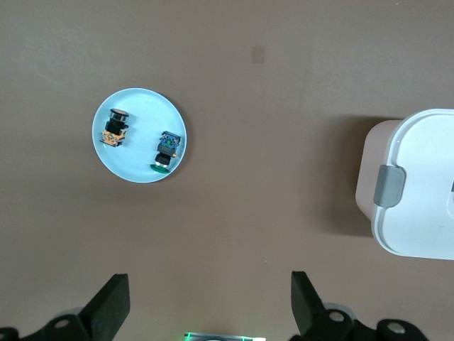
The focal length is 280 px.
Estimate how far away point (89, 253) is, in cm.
61.4
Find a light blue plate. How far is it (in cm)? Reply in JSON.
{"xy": [153, 115], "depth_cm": 53.9}
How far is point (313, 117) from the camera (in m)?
0.540
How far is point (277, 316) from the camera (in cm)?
64.9
